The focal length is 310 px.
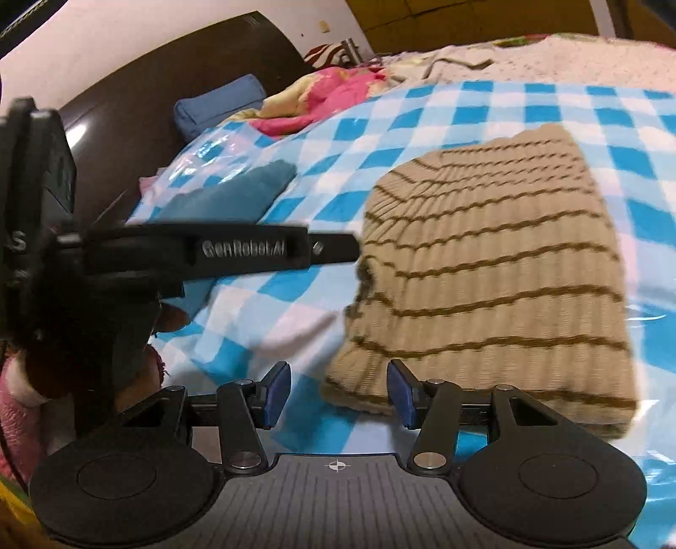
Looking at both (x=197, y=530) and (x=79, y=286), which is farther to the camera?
(x=79, y=286)

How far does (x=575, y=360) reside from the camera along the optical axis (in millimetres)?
107

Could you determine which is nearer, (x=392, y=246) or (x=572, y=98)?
(x=392, y=246)

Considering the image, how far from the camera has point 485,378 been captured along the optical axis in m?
0.13

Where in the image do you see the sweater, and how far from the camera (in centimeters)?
[498, 270], 15.5 centimeters

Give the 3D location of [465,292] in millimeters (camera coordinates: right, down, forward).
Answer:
(69, 2, 162)

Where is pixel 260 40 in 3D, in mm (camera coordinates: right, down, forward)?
(-358, -1139, 1077)

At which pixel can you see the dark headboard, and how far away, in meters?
(127,106), 0.759 meters

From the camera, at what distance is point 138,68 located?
2.500ft

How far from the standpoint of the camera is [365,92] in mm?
747

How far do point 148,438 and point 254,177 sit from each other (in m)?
0.45

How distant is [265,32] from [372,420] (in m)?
1.63

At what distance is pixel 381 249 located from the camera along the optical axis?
20.6cm

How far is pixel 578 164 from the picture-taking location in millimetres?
186

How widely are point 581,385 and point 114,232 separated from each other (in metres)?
0.18

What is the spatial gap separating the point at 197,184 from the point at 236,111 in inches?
19.02

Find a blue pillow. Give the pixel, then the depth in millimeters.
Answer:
(219,106), 897 millimeters

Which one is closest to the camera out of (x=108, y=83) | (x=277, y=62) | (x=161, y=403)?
(x=161, y=403)

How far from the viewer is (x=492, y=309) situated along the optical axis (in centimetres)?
14.7

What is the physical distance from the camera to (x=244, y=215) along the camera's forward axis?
42.6 cm
